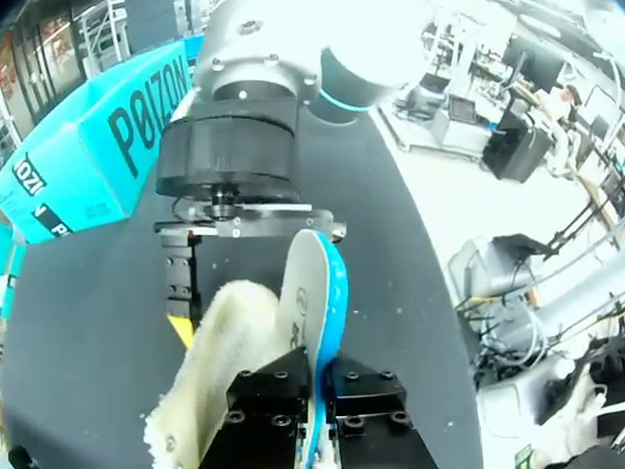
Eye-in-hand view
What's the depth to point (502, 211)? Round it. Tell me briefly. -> Depth: 146 centimetres.
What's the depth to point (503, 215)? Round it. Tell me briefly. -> Depth: 143 centimetres.
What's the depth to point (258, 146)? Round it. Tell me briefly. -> Depth: 12 centimetres.
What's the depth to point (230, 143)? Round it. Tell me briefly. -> Depth: 11 centimetres.
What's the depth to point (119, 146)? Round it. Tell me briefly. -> Depth: 25 centimetres.
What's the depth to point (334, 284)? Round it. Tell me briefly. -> Depth: 10 centimetres.
